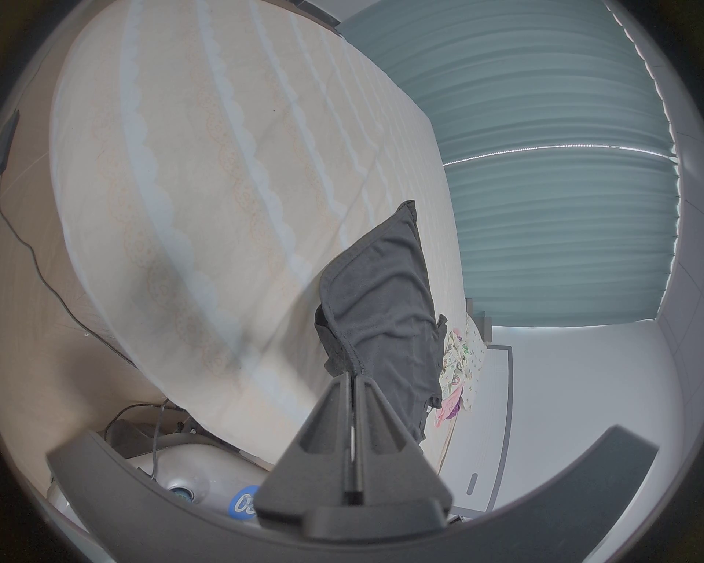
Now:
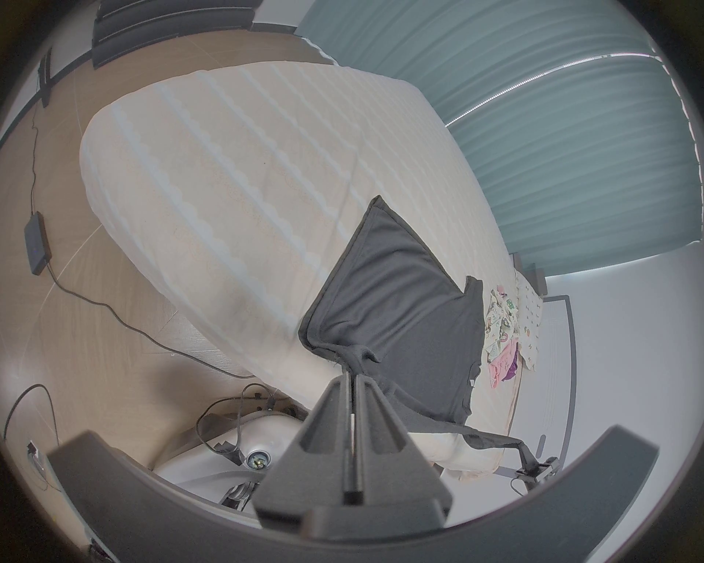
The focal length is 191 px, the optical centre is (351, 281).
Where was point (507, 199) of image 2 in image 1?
[475, 248]
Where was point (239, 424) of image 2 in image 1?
[156, 449]
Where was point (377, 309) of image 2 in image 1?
[361, 348]
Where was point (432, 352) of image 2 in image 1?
[400, 397]
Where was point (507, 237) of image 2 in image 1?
[465, 282]
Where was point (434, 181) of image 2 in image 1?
[429, 213]
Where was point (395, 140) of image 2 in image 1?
[408, 158]
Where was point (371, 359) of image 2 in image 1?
hidden
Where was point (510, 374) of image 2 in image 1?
[452, 415]
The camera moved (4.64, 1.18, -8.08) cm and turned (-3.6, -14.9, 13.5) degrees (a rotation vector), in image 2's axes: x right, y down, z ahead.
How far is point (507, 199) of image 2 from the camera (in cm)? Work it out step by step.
In image 1: (475, 248)
Lens distortion: too large to triangulate
Depth ≈ 125.9 cm
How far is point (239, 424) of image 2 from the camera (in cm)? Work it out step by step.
In image 1: (156, 449)
Lens distortion: too large to triangulate
Depth ≈ 31.3 cm
